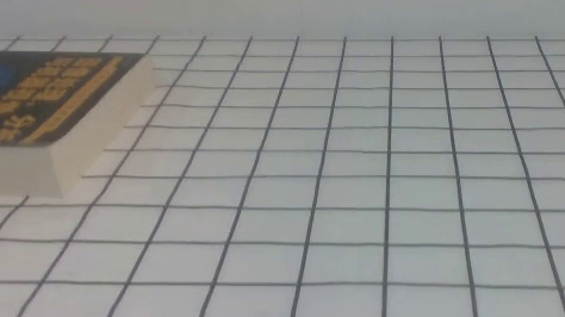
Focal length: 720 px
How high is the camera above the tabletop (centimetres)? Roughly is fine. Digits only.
24
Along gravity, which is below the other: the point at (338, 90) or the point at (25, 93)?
point at (338, 90)
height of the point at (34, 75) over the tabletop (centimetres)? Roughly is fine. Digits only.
4
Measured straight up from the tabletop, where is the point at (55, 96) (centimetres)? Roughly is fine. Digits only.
3
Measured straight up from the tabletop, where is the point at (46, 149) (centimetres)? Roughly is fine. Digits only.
3
